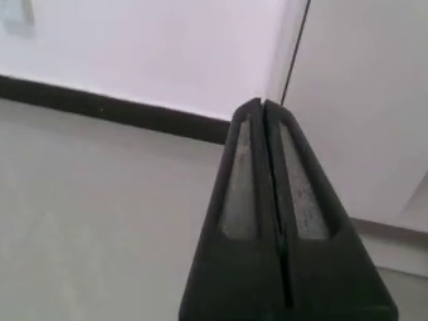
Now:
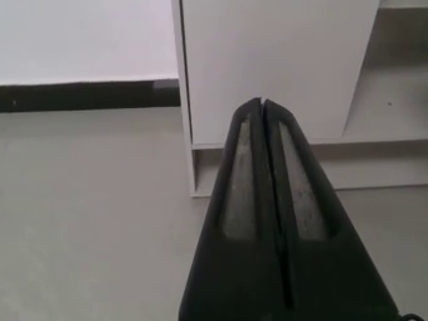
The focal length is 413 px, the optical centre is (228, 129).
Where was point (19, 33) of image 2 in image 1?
[127, 54]
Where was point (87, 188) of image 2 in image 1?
[151, 205]
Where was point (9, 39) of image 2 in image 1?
[117, 58]
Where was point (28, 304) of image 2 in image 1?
[82, 298]
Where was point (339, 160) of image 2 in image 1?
[388, 240]
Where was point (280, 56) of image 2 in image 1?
[363, 139]
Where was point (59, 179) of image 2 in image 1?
[128, 190]
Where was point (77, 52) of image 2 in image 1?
[171, 81]
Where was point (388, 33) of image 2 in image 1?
out of view
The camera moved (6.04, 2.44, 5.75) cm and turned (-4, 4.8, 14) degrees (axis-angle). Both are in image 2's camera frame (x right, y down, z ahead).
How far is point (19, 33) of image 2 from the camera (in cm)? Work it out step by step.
In image 1: (127, 54)
Lens distortion: small
With the camera's turn undone = (127, 54) rotated by (4, -4.8, -14) degrees = (69, 54)
Shift in x = 69 - 19 = 50 px
Pixels from centre = 69 - 228 = -159 px
Depth = (focal length × move right - pixels from centre × move ahead) / shift = (413 × 6.04 - (-159) × 5.75) / 50 = (2494.52 - (-914.25)) / 50 = 3408.77 / 50 = 68.2 cm
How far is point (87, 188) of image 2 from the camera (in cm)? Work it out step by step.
In image 1: (151, 205)
Lens distortion: small
With the camera's turn undone = (151, 205) rotated by (4, -4.8, -14) degrees = (134, 197)
Shift in x = 134 - 87 = 47 px
Pixels from centre = 134 - 228 = -94 px
Depth = (focal length × move right - pixels from centre × move ahead) / shift = (413 × 6.04 - (-94) × 5.75) / 47 = (2494.52 - (-540.5)) / 47 = 3035.02 / 47 = 64.6 cm
